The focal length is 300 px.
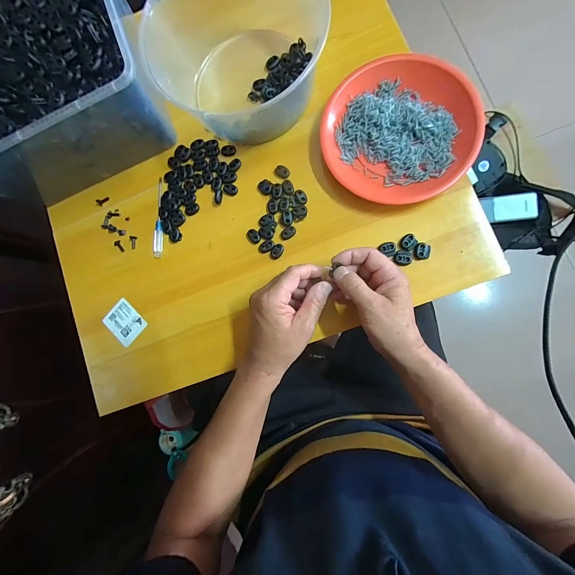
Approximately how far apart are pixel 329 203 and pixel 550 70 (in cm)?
145.3

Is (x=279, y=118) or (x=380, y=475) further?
(x=279, y=118)

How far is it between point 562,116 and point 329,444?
5.240 ft

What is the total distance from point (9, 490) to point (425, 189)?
71.0cm

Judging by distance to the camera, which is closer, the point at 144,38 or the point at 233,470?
the point at 233,470

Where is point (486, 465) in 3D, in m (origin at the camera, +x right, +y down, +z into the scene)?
(0.204, 0.182, 0.302)

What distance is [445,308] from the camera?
3.026 ft

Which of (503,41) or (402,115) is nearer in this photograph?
(402,115)

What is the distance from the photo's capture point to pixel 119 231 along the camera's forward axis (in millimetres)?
456

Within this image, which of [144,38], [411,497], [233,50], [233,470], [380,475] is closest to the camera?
[411,497]

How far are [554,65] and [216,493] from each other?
1783mm

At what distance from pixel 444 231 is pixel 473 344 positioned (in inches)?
25.54

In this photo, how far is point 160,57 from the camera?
0.394 meters

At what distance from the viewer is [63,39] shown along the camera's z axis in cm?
36.1

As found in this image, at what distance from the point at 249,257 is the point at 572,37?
1583 mm

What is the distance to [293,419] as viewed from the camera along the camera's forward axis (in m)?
0.450

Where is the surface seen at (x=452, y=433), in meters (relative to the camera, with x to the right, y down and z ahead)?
(0.177, 0.157, 0.317)

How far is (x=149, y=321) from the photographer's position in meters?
0.438

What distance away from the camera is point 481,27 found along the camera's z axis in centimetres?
130.9

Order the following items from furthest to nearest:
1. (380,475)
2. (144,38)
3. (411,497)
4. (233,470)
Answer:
(144,38) > (233,470) > (380,475) > (411,497)

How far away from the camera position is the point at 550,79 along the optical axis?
1.184 meters

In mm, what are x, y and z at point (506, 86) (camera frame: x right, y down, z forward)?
(975, -895, 1311)

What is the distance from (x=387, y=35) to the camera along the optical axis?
0.415 metres
